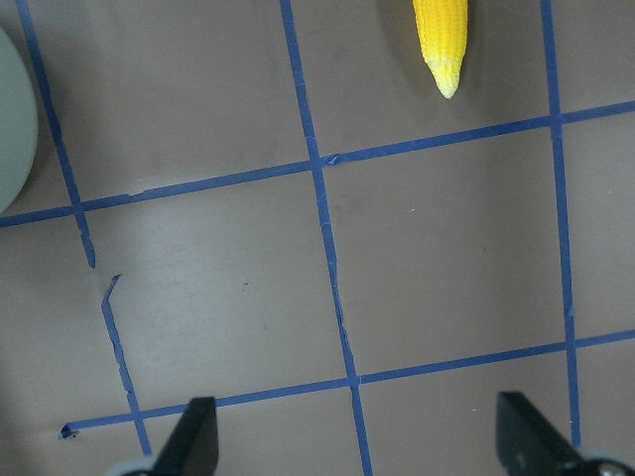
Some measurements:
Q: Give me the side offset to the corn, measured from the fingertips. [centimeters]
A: 8.8 centimeters right
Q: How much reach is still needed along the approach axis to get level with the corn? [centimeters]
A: 24.8 centimeters
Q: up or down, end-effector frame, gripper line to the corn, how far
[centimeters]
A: 21.7 centimeters up
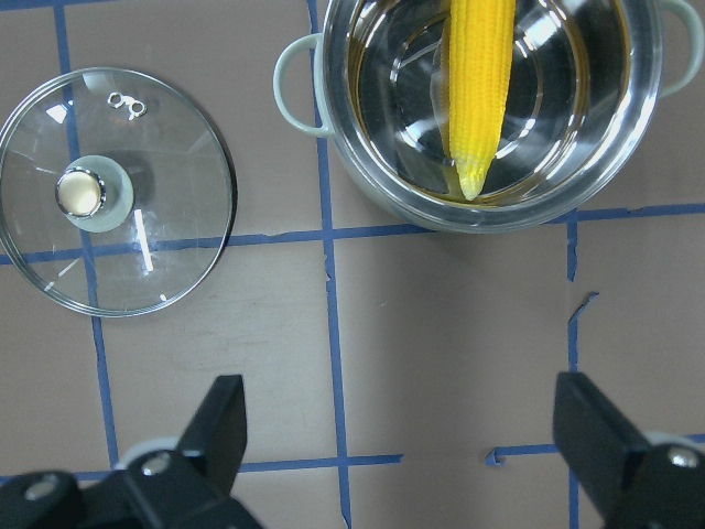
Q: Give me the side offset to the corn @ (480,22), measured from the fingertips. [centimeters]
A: 6.9 centimeters right
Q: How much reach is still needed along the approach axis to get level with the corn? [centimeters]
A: 25.4 centimeters
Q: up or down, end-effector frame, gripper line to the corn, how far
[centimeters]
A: 16.4 centimeters up
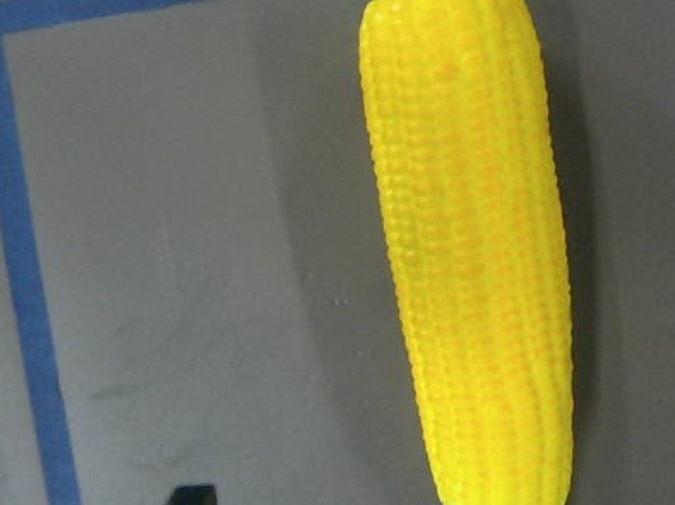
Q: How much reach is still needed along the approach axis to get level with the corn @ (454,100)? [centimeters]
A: 4.6 centimeters
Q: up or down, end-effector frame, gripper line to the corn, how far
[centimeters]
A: 8.2 centimeters up
